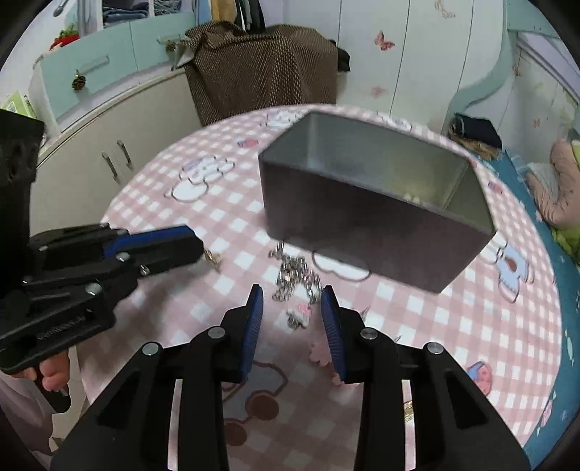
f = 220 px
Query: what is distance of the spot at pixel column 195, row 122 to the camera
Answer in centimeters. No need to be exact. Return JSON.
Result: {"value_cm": 85}
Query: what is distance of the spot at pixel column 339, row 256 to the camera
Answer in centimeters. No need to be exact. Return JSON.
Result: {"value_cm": 15}
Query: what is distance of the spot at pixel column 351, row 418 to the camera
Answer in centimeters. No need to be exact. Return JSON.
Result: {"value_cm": 9}
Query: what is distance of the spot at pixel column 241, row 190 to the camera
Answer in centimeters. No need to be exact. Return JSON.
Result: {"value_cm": 21}
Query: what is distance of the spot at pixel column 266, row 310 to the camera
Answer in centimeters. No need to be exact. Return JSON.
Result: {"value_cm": 13}
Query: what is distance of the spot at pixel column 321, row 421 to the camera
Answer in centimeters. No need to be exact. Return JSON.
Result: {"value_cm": 9}
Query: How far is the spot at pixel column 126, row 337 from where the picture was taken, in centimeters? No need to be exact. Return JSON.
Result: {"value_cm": 11}
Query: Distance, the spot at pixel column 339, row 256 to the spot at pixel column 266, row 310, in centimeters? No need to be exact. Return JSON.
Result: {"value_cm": 6}
